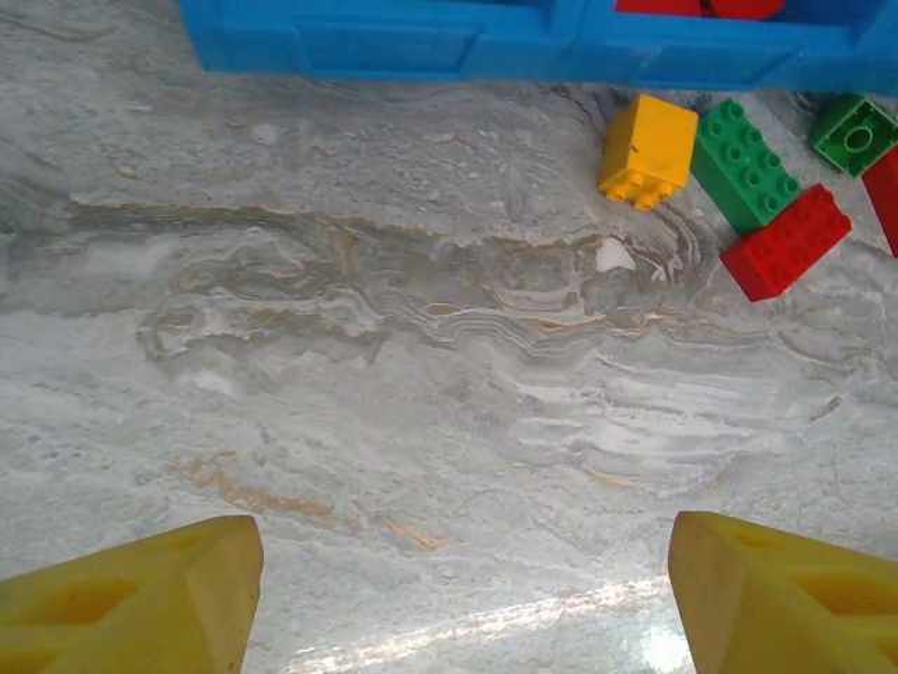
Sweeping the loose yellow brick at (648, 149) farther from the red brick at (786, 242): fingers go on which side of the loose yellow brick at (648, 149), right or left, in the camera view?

right

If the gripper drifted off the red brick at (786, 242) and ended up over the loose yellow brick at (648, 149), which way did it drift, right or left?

left

